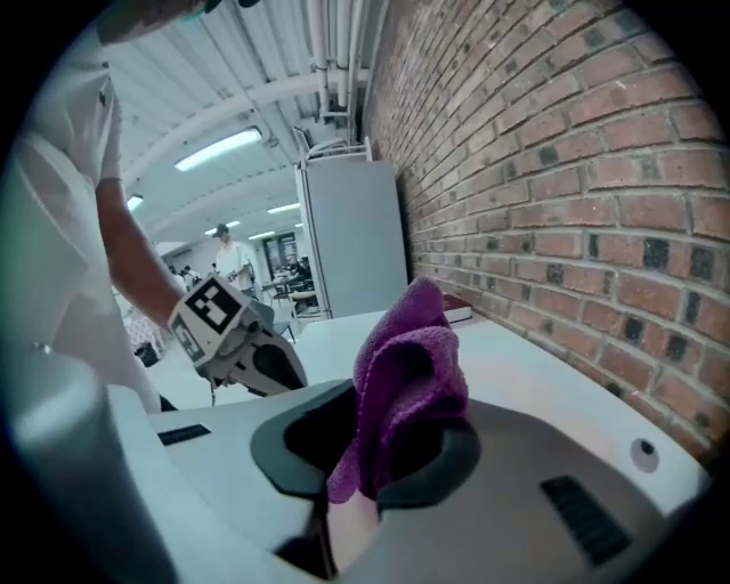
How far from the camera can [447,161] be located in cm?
50.8

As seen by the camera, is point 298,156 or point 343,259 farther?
point 298,156

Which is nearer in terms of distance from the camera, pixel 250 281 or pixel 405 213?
pixel 405 213

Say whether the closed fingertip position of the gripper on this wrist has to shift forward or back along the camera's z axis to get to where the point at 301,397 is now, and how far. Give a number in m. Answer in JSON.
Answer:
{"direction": "back", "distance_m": 0.030}

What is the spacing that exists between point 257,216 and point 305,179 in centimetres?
439.5

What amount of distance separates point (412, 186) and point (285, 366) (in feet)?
3.35

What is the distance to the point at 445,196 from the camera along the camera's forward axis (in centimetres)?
58.8

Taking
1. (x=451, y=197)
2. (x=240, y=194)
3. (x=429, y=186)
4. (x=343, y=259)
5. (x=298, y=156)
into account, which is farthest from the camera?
(x=240, y=194)

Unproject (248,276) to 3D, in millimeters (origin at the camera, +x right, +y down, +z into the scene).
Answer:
(-1642, -223, 2106)

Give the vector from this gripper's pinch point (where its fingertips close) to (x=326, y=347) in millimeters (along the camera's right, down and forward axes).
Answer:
(-109, 107, 376)

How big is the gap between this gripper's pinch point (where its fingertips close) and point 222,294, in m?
0.18

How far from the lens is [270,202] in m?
3.98

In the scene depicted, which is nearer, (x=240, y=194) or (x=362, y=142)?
(x=362, y=142)

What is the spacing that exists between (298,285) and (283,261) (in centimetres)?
143.4

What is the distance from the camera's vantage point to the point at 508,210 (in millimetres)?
333

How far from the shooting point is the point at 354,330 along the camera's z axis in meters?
0.57

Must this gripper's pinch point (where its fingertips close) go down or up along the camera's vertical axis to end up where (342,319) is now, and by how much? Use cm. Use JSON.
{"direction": "down", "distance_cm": 5.7}

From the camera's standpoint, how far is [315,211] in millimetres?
899

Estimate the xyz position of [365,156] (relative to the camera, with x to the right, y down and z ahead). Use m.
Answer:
(-0.007, -1.270, 1.358)

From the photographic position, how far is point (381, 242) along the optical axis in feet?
3.24

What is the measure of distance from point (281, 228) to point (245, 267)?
102.84 inches

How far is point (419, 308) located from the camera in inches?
3.92

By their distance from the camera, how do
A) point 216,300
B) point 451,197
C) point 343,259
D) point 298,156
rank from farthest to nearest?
point 298,156 > point 343,259 > point 451,197 > point 216,300

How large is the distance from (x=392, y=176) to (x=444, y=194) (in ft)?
1.51

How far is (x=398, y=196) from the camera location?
110.2cm

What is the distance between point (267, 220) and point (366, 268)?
4482 millimetres

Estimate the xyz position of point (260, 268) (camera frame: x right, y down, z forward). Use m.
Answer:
(-3.000, -0.683, 4.403)
